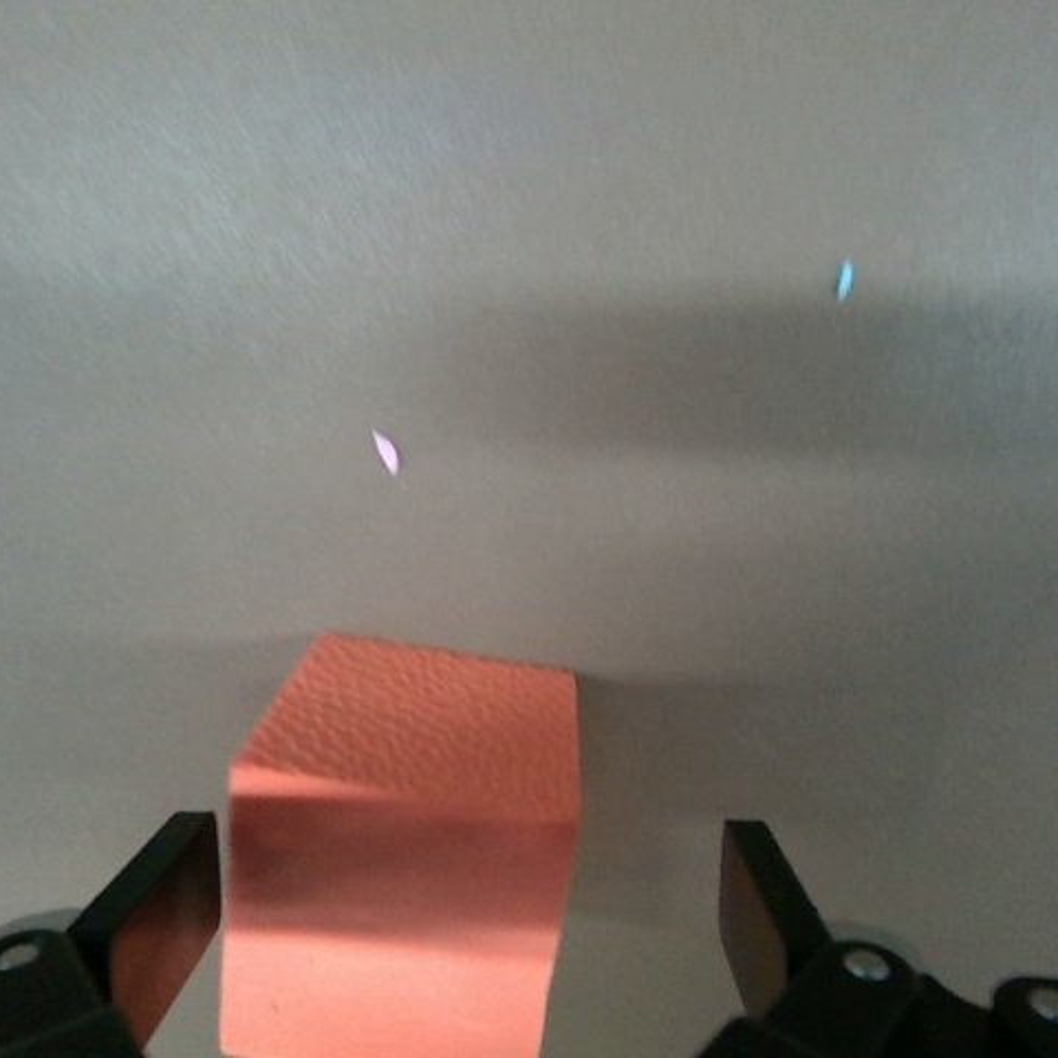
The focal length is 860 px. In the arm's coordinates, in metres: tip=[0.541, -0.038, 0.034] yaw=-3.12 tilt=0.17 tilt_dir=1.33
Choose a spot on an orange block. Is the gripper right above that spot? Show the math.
Orange block: pixel (402, 862)
Going straight down, the gripper lands at: (471, 861)
Offset right in the picture ≈ -0.010 m
Offset up in the picture ≈ 0.011 m
Picture right, in the arm's axes = (cos(yaw), sin(yaw)) = (cos(-3.12), sin(-3.12)) = (-1.000, -0.022)
Picture up, in the arm's axes = (-sin(yaw), cos(yaw)) = (0.022, -1.000)
Move = offset right × picture right + offset up × picture up = -0.010 × (-1.000, -0.022) + 0.011 × (0.022, -1.000) = (0.010, -0.011) m
Goal = tip + move = (0.541, -0.038) + (0.010, -0.011) = (0.551, -0.049) m
Distance to move = √(0.010² + (-0.011)²) = 0.015 m
Lined up (within 0.02 m)? 0.015 < 0.02, so yes
